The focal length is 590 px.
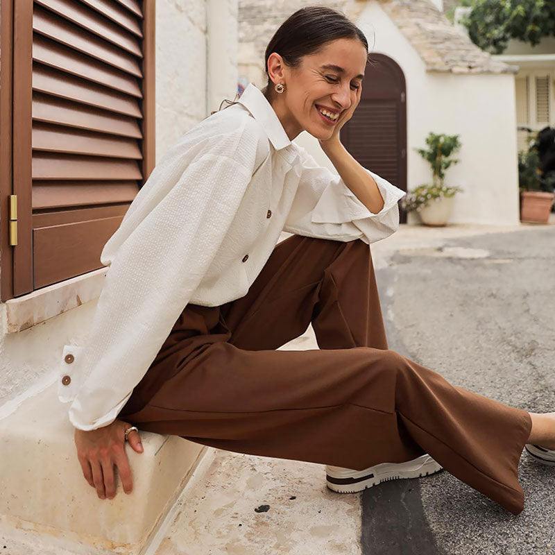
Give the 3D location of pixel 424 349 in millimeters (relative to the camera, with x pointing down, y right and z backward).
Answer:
(398, 813, -3264)

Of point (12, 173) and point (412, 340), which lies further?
point (412, 340)

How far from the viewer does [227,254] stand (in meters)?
1.62

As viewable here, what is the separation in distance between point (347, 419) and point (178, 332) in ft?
1.66

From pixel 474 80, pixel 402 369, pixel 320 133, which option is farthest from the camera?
pixel 474 80

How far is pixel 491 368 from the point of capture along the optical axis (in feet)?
9.40

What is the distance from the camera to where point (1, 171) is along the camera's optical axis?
1.74 meters

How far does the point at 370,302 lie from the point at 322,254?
0.75ft

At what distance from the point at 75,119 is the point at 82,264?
0.54 meters

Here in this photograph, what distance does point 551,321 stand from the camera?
368 cm

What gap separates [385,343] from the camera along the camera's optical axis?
6.60ft

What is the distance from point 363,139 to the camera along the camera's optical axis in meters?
10.4

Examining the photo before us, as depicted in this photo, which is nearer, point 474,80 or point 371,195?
point 371,195

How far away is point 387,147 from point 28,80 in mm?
9084

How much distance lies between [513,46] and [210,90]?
1255cm

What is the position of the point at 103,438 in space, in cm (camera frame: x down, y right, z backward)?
(40, -43, -145)

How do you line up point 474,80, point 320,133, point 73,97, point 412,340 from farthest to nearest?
point 474,80
point 412,340
point 73,97
point 320,133

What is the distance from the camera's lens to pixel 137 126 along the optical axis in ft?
9.04

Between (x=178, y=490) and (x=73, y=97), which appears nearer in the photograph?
(x=178, y=490)

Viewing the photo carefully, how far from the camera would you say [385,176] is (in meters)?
10.4

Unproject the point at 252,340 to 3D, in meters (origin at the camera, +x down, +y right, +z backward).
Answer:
(0.21, -0.08, -1.96)

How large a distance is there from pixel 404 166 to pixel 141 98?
8.19m

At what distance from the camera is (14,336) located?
1846 mm
